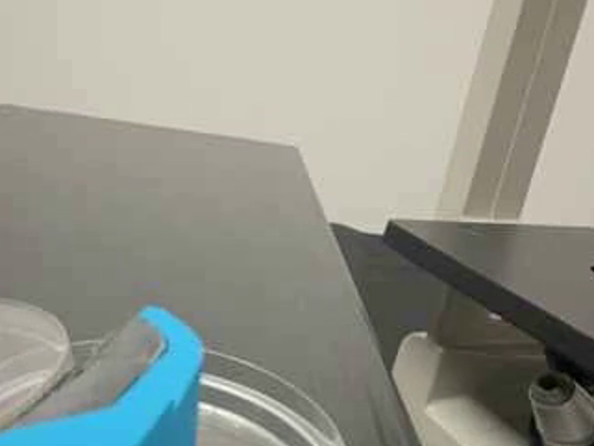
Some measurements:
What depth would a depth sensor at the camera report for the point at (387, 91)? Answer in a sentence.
Seen from the camera, the point at (387, 91) lies at a depth of 41.3 inches.
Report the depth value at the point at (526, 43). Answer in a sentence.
From the lens, the point at (526, 43) is about 17.2 inches away.
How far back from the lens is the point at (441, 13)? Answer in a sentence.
The picture puts the point at (441, 13) at a depth of 40.5 inches.
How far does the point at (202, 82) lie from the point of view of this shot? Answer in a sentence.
The point at (202, 82) is at a depth of 40.1 inches.
